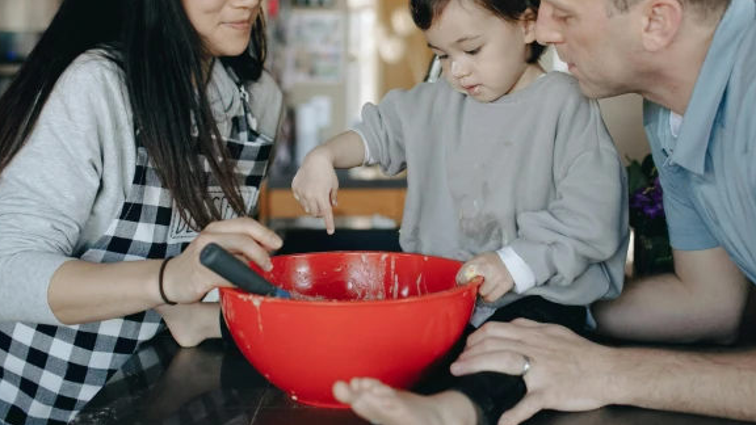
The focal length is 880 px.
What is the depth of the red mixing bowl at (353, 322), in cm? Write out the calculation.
Opposite edges: (221, 309), (474, 309)
True span ≈ 26.6 cm
Span in pixels = 474 − 221 = 253 px
Depth = focal length × true span ÷ span in pixels = 880 × 26.6 ÷ 253 = 92.5 cm
